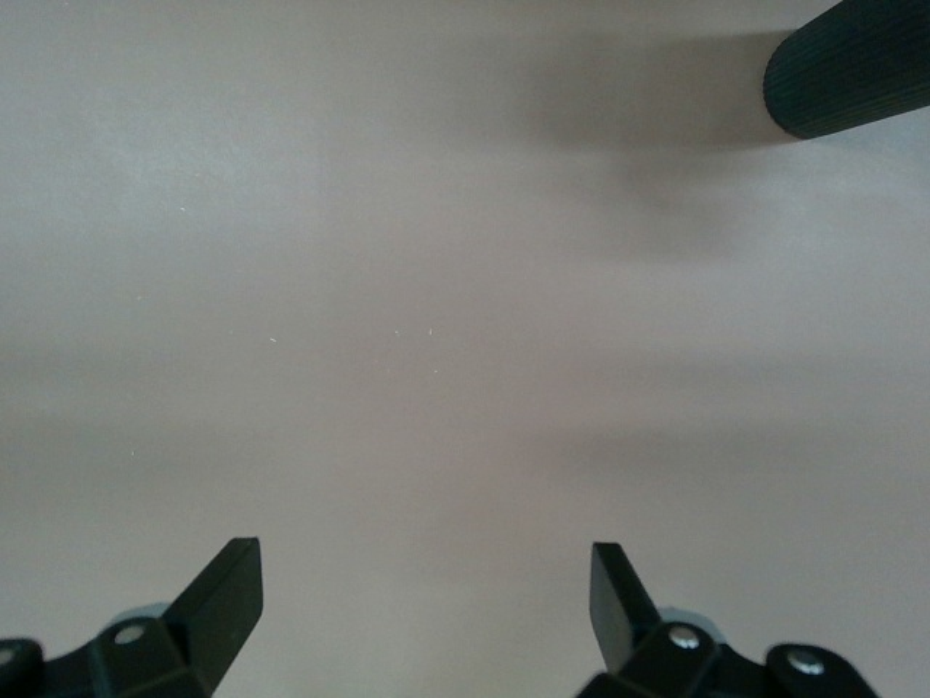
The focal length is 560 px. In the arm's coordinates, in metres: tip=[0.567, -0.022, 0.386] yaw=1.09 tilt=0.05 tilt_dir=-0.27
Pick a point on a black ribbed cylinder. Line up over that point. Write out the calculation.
Black ribbed cylinder: pixel (853, 69)
Going straight down, the gripper lands at: (449, 346)
Gap right in the picture ~ 0.282 m
Gap up in the picture ~ 0.209 m
Picture right, in the arm's axes = (cos(yaw), sin(yaw)) = (cos(1.09), sin(1.09)) = (0.462, 0.887)
Picture up, in the arm's axes = (-sin(yaw), cos(yaw)) = (-0.887, 0.462)
Move = gap right * picture right + gap up * picture up = 0.282 * (0.462, 0.887) + 0.209 * (-0.887, 0.462) = (-0.055, 0.347) m
Target = tip + move = (0.567, -0.022) + (-0.055, 0.347) = (0.512, 0.325) m
Length of the move = sqrt((-0.055)**2 + 0.347**2) = 0.351 m
Lined up before moving (within 0.02 m)? 0.351 >= 0.02, so no
